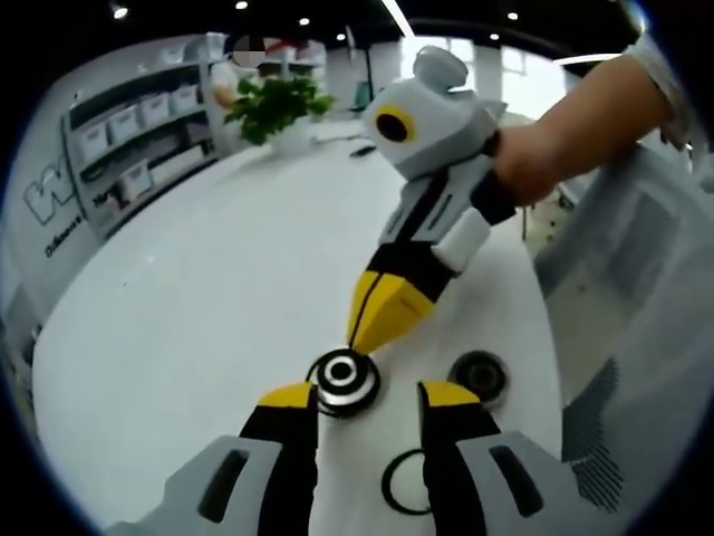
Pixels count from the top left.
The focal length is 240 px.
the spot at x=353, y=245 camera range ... 10.4 inches.
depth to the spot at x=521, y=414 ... 4.4 inches.
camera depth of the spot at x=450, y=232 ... 4.3 inches.
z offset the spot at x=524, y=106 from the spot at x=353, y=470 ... 119.2 inches.
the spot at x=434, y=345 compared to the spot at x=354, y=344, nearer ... The spot at x=354, y=344.
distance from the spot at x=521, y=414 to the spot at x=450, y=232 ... 5.1 inches.
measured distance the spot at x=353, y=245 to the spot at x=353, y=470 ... 8.6 inches.
